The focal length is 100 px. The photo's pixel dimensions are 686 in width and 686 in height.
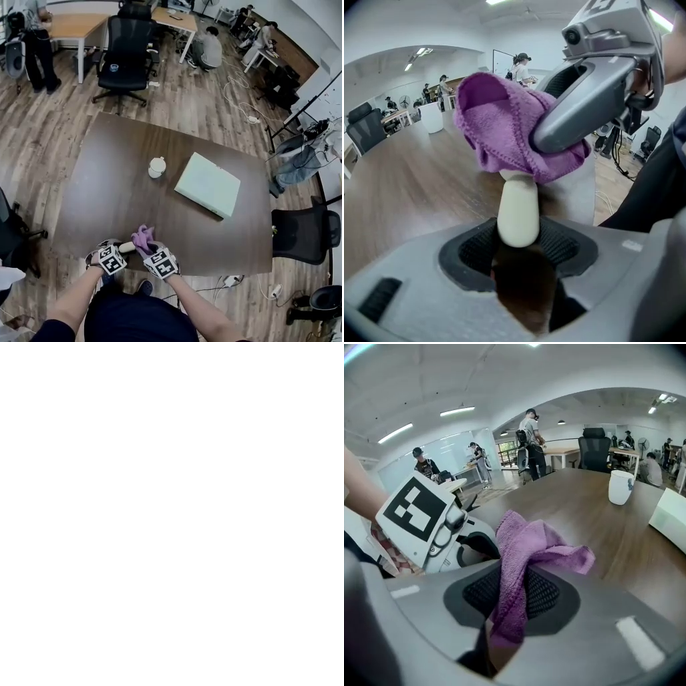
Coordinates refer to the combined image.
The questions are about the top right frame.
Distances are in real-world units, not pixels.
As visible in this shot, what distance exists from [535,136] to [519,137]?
0.59 inches

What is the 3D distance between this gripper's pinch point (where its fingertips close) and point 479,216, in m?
0.050

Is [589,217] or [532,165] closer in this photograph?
[532,165]

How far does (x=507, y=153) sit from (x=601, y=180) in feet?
5.359

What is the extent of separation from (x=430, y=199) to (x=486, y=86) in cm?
15.6

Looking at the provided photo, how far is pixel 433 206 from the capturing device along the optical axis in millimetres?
112

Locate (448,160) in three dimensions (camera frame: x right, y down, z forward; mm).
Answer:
(-134, -20, 179)

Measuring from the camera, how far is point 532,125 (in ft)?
0.267

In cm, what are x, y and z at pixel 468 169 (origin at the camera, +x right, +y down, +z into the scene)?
(-8.2, -0.3, 16.6)

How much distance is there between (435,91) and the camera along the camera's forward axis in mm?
2919

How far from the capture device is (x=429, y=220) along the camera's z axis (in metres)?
0.098

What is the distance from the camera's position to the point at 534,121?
8.0cm

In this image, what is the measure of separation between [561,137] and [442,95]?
15.486 feet

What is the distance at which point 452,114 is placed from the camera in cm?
45.5

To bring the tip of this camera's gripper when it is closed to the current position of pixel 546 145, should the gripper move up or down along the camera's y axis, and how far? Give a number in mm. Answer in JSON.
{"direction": "up", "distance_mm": 73}

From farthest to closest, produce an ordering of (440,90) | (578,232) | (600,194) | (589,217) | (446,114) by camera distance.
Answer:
(440,90) → (600,194) → (446,114) → (589,217) → (578,232)

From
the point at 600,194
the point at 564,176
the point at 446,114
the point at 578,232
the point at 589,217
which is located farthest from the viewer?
the point at 600,194

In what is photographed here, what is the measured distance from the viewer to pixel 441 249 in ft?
0.109

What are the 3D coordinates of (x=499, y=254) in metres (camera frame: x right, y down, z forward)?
(-0.015, 0.083, 0.084)

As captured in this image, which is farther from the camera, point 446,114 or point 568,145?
point 446,114

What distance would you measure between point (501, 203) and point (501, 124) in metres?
0.065

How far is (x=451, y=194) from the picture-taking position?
12.8cm

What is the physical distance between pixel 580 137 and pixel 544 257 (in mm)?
120

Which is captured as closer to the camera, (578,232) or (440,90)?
(578,232)

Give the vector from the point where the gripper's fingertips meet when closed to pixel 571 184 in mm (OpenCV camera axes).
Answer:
(86, -28, 41)

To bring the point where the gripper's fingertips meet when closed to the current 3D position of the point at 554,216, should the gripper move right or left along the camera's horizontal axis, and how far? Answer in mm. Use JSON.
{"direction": "right", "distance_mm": 41}

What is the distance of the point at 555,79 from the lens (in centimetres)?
9.5
